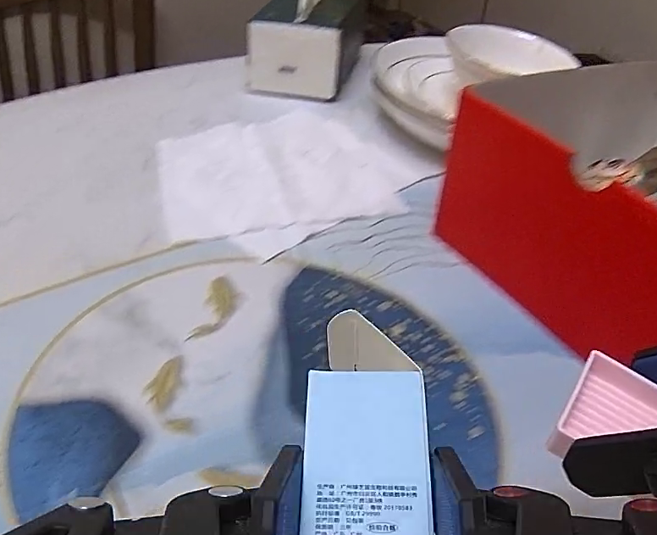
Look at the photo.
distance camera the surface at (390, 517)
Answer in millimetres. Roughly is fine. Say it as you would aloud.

One hundred thirty-two millimetres.

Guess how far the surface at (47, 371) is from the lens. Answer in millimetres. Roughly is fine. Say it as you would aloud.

Three hundred fifteen millimetres.

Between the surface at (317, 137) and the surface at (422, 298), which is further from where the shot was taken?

The surface at (317, 137).

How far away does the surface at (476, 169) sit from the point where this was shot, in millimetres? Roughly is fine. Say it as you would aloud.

Three hundred seventy-five millimetres.

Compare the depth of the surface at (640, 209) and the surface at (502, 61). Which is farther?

The surface at (502, 61).

